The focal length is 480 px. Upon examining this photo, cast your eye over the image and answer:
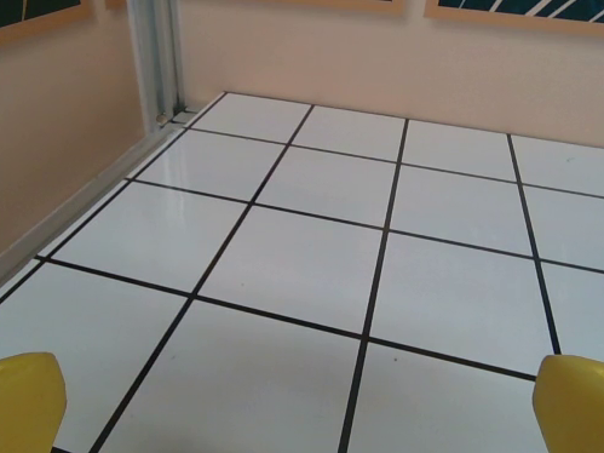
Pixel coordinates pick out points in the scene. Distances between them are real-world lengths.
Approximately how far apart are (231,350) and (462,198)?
0.734ft

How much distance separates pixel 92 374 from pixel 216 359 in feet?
0.193

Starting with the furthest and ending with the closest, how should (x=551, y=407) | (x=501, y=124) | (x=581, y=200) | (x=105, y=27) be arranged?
(x=501, y=124)
(x=105, y=27)
(x=581, y=200)
(x=551, y=407)

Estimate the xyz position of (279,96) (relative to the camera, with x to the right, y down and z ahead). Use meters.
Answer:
(-0.025, -0.142, 0.516)

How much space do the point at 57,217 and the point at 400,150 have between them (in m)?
0.288

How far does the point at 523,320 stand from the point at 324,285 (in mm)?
114

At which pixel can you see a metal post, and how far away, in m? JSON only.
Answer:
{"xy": [155, 12], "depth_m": 0.471}

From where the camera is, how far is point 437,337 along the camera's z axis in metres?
0.261

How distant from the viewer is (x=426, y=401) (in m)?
0.229

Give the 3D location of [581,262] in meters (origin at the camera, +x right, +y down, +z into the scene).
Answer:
(0.185, 0.023, 0.320)

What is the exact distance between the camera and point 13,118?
344mm

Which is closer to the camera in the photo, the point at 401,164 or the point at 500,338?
the point at 500,338

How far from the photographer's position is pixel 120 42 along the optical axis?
45.6cm

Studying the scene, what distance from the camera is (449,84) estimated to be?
46.4cm

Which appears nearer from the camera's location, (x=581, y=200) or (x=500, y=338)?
(x=500, y=338)

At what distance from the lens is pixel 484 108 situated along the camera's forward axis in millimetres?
468

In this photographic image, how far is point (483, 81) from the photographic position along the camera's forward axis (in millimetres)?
454

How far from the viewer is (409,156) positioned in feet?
1.397
